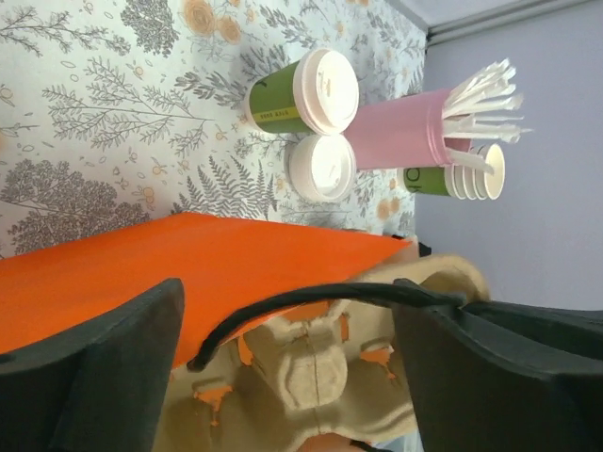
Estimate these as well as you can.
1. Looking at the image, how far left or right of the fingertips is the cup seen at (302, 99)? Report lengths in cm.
right by 1.0 cm
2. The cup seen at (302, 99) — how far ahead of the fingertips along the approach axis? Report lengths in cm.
27.8 cm
